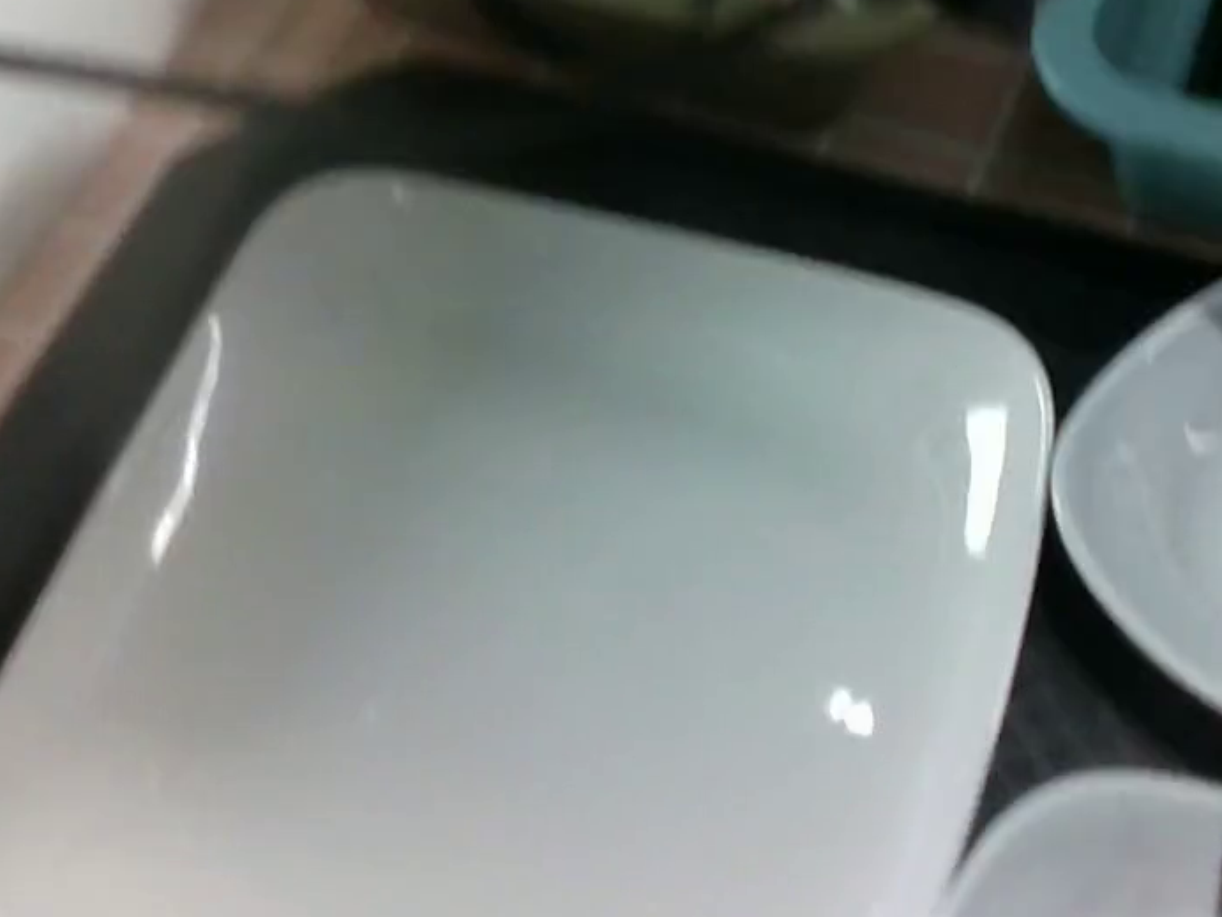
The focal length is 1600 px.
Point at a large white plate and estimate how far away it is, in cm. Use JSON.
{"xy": [491, 712], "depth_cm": 40.5}
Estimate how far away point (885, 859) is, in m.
0.38
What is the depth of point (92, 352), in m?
0.44
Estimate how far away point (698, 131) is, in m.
0.48
